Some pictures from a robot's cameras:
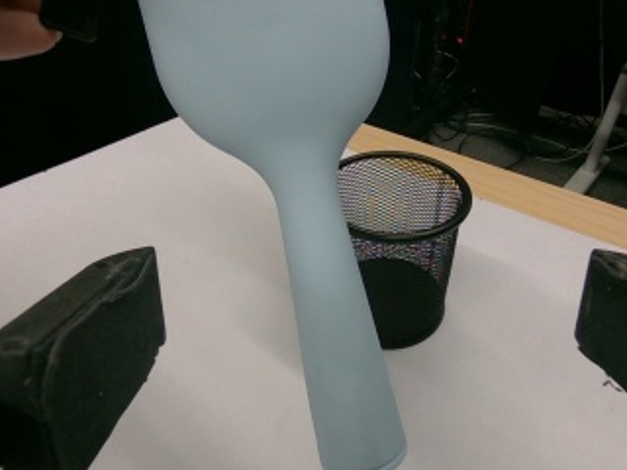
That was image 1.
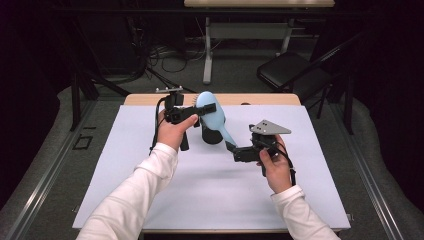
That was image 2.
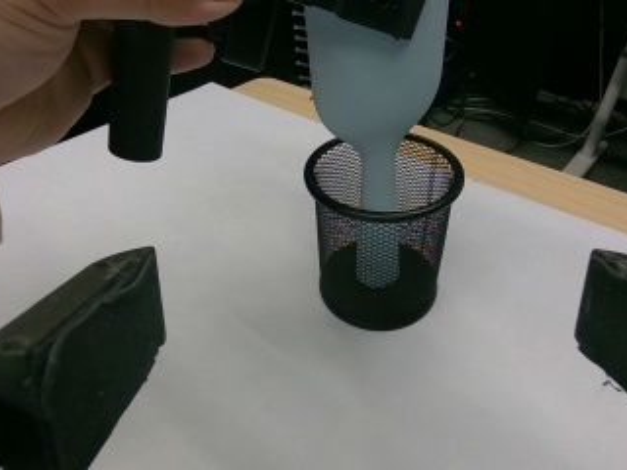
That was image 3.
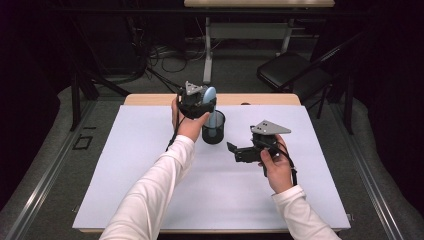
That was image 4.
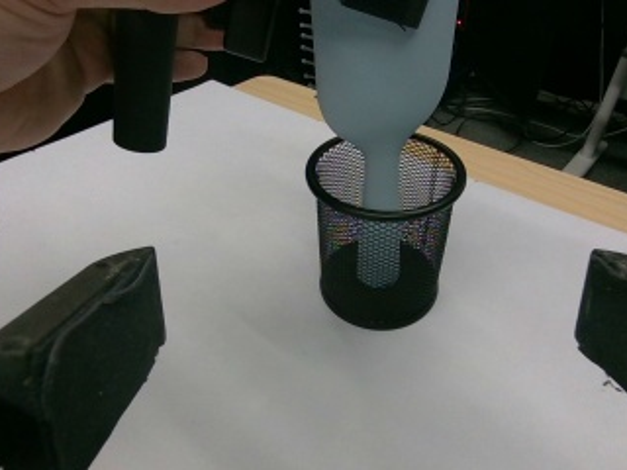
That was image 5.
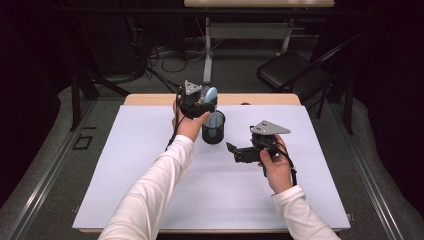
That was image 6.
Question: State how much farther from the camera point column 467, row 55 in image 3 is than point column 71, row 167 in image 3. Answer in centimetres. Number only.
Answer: 139.3

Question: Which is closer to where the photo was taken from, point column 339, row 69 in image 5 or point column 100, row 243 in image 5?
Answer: point column 339, row 69 in image 5

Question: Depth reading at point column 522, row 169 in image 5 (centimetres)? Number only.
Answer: 43.5

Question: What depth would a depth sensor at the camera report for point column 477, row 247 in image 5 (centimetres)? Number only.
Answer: 32.3

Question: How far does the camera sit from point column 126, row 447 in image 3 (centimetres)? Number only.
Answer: 23.0

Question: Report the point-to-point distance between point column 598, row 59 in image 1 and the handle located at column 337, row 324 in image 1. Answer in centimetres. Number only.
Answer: 184.8

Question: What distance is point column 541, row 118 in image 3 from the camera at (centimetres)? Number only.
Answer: 174.9

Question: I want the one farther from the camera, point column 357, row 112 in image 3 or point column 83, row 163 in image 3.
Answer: point column 83, row 163 in image 3

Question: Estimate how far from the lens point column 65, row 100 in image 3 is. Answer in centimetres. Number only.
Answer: 18.1

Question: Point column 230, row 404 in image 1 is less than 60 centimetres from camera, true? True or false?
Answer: True

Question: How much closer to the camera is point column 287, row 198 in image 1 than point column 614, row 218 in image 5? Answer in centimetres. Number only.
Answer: 24.9

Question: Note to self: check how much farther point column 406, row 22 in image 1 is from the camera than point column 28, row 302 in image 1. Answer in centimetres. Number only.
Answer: 119.7

